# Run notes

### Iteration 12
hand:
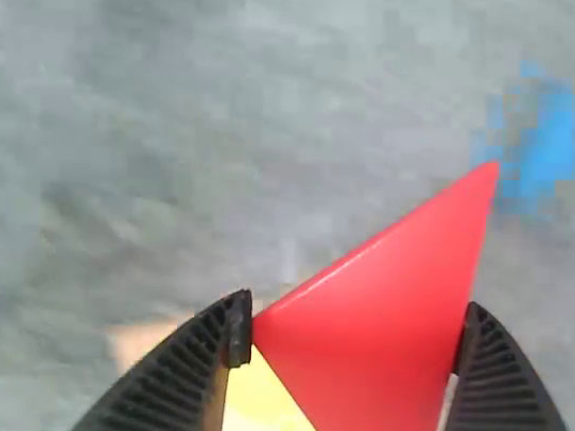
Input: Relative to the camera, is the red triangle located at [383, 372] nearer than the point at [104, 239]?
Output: Yes.
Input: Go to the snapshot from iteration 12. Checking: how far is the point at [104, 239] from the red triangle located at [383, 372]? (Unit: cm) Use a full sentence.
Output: Measured in 3D, the distance from the point at [104, 239] to the red triangle located at [383, 372] is 11.5 centimetres.

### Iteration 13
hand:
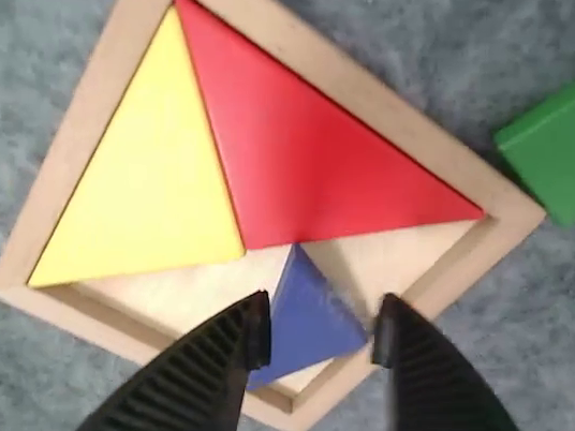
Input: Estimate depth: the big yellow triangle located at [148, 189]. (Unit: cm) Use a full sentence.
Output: The range from the camera to the big yellow triangle located at [148, 189] is 13.4 centimetres.
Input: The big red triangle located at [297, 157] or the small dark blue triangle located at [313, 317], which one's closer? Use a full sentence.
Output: Of the big red triangle located at [297, 157] and the small dark blue triangle located at [313, 317], the one nearer the lens is the big red triangle.

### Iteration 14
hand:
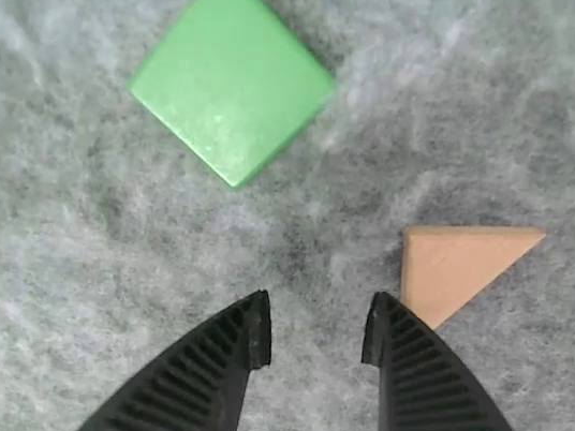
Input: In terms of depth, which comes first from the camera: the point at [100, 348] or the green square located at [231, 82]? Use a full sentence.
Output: Between the point at [100, 348] and the green square located at [231, 82], the one that comes first in depth is the green square located at [231, 82].
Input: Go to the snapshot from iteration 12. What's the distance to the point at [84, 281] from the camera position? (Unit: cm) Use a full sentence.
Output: The camera sees the point at [84, 281] at a depth of 18.5 centimetres.
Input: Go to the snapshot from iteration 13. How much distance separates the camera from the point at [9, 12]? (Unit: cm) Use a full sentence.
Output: The point at [9, 12] appears at a camera distance of 12.3 centimetres.

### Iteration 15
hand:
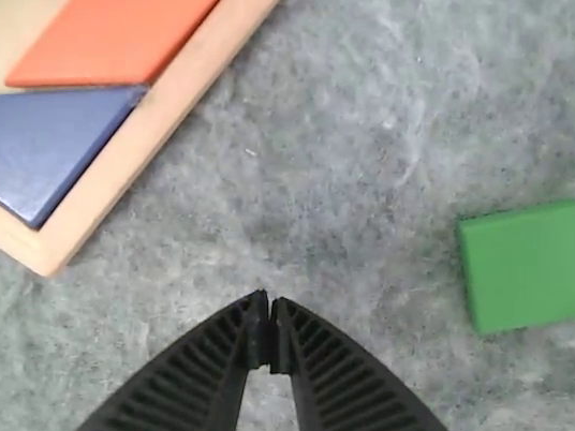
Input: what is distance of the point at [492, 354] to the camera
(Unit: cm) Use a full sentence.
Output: Looking through the camera, the point at [492, 354] is about 15.6 centimetres away.
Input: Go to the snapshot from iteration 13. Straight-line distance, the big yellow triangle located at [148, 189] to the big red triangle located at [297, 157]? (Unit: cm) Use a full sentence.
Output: The vector from the big yellow triangle located at [148, 189] to the big red triangle located at [297, 157] has a length of 4.2 centimetres.
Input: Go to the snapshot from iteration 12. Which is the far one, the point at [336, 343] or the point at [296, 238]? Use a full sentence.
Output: Between the point at [336, 343] and the point at [296, 238], the object deeper in the scene is the point at [296, 238].
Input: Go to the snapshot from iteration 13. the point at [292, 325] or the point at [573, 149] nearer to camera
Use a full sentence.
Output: The nearer to the camera, of the point at [292, 325] and the point at [573, 149], is the point at [573, 149].
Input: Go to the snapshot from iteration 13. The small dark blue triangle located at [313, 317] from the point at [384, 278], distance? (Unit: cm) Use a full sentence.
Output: The small dark blue triangle located at [313, 317] and the point at [384, 278] are 2.7 centimetres apart.
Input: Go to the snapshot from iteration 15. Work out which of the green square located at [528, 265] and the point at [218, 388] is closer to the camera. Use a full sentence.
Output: Of the green square located at [528, 265] and the point at [218, 388], the lower depth value goes to the point at [218, 388].
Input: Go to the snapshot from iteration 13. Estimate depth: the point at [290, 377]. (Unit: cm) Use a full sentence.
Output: The distance from the camera to the point at [290, 377] is 17.6 centimetres.
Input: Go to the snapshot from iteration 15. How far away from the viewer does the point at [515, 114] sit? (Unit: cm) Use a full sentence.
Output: The z-distance from the camera to the point at [515, 114] is 14.1 centimetres.
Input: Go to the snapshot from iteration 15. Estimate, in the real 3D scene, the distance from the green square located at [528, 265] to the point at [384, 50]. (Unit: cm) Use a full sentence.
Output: Measured in 3D, the distance from the green square located at [528, 265] to the point at [384, 50] is 7.5 centimetres.
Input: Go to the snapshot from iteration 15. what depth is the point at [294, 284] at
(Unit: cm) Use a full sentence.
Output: Judging by eye, the point at [294, 284] is 14.8 centimetres from the camera.
